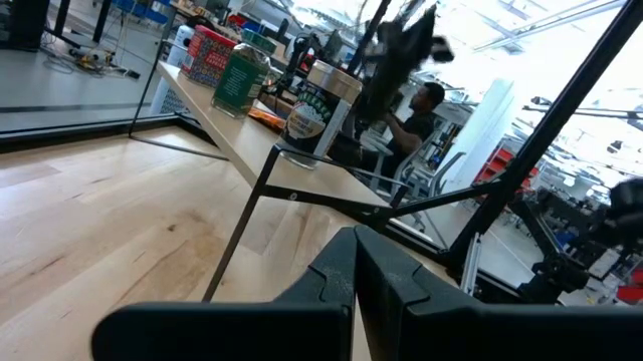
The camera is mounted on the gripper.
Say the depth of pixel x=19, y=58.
About 263.4cm.
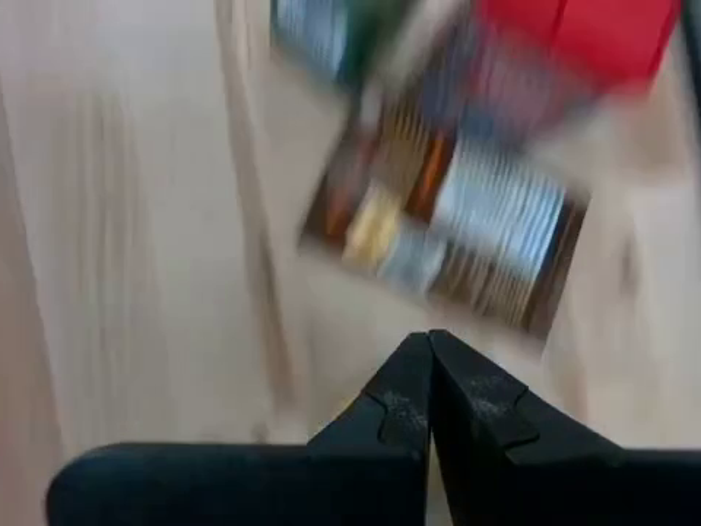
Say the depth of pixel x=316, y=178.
About 20.3cm.
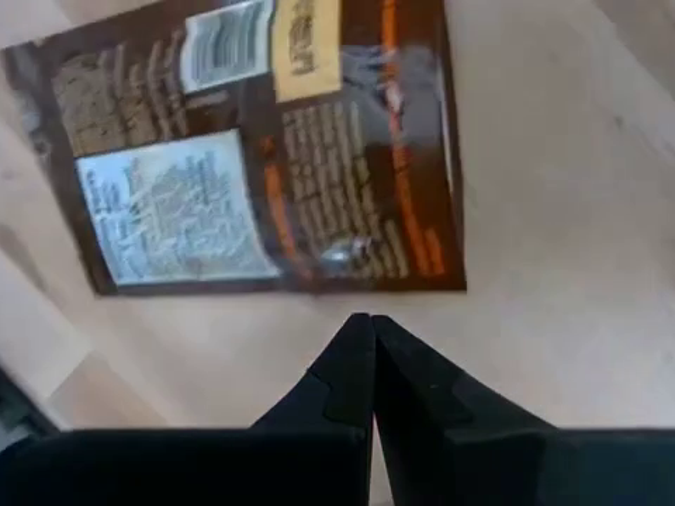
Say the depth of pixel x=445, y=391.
About 6.7cm.
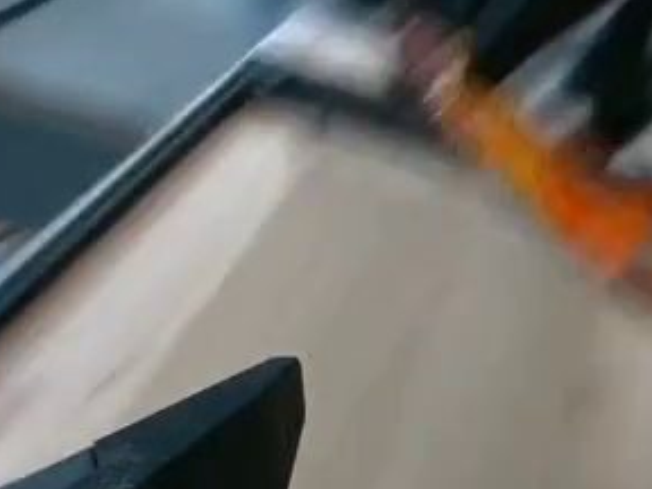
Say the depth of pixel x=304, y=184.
About 70.1cm.
